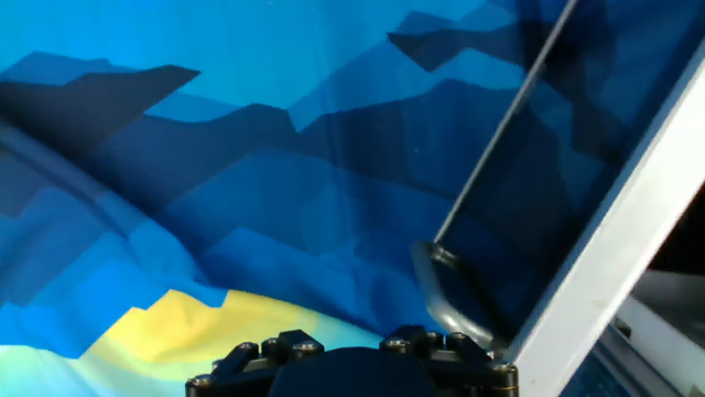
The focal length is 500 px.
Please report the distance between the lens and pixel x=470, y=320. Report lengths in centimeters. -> 28.4 cm.
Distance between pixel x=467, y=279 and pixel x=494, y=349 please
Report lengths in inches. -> 5.0 in.
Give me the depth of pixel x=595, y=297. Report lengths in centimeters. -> 22.8 cm.
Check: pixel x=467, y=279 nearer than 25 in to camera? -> Yep.
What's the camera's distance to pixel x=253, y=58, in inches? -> 18.3 in.
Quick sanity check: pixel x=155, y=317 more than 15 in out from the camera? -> Yep.
